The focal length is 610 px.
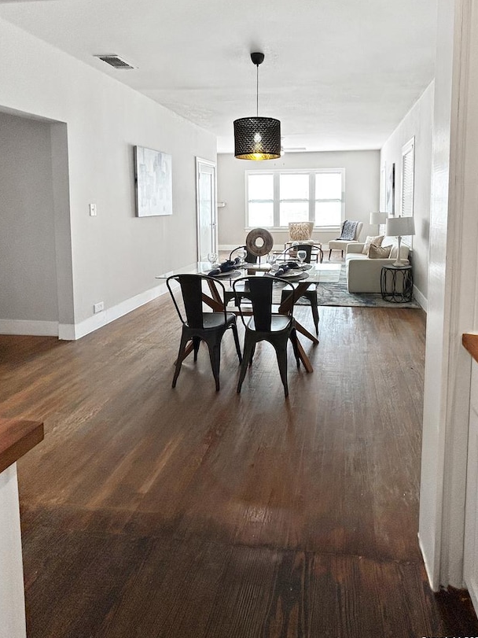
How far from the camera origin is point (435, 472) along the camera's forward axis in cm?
204

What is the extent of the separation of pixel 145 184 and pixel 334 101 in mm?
2707

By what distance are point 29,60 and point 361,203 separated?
11.0 meters

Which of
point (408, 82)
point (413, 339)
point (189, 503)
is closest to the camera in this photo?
point (189, 503)

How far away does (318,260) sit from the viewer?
43.0 ft

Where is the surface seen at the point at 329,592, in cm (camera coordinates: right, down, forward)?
(30, 92, 206)

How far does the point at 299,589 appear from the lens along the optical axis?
2076 mm

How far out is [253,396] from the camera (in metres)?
4.13

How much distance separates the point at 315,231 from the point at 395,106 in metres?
6.79

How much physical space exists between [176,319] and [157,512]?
170 inches

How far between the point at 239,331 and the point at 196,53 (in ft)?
8.46

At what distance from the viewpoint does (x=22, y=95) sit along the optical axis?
487 cm

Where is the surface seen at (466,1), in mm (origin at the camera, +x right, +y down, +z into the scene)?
(661, -923, 1789)

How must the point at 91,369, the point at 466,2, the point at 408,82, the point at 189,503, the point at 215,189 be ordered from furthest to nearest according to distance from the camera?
the point at 215,189 > the point at 408,82 > the point at 91,369 > the point at 189,503 > the point at 466,2

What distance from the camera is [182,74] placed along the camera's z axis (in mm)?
6285

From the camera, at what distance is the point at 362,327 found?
633cm

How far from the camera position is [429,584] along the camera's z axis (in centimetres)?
208

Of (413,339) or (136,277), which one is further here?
(136,277)

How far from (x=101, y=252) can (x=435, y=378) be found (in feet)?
16.2

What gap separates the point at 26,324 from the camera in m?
6.05

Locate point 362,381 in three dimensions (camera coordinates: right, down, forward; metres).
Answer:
(0.89, 0.45, 4.43)

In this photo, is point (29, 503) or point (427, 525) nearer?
point (427, 525)
